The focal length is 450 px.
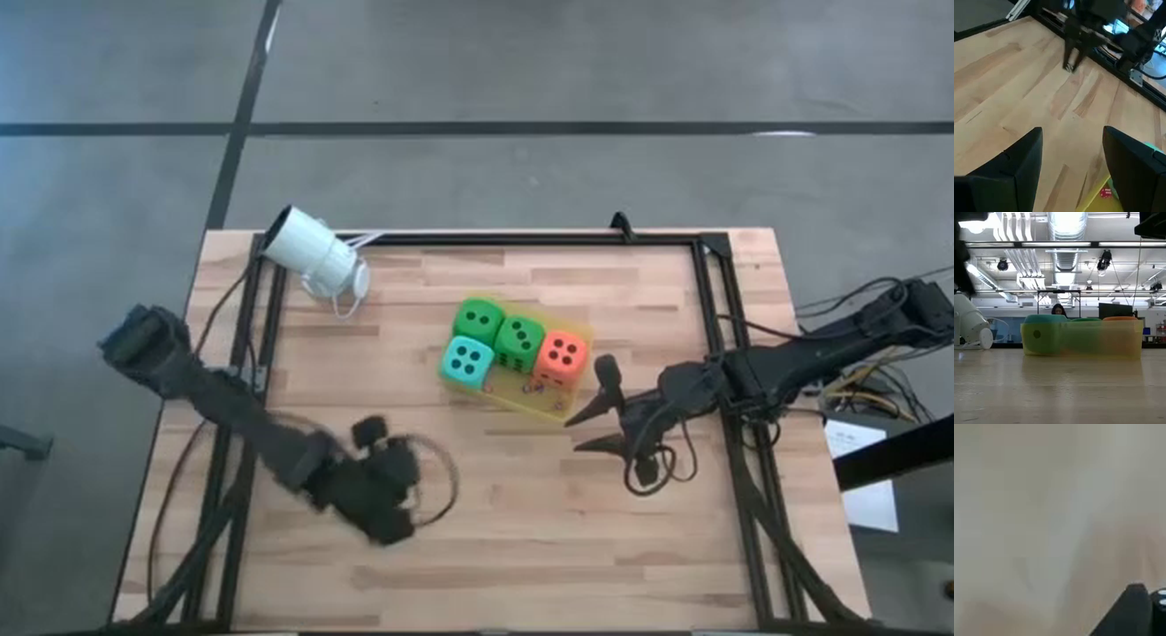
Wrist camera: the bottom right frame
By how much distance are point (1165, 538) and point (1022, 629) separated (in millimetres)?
75

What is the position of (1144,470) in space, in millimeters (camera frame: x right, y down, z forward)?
(40, -28, 208)

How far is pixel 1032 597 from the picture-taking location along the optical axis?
0.204 m

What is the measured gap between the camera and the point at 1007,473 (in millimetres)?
221

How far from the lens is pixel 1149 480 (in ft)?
0.678

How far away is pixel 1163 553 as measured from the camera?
198 millimetres

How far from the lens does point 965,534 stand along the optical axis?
0.217 meters

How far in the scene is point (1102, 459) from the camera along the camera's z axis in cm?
21.3

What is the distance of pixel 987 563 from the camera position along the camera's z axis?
212mm

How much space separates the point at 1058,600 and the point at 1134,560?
0.125ft

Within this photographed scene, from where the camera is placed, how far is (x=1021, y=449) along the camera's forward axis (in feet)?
0.729

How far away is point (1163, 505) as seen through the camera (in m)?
0.203

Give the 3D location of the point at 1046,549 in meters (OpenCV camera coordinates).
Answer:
(-0.005, 0.009, 0.208)

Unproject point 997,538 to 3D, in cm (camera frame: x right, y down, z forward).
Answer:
(-2.7, 0.4, 21.4)

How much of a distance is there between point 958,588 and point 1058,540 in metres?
0.049
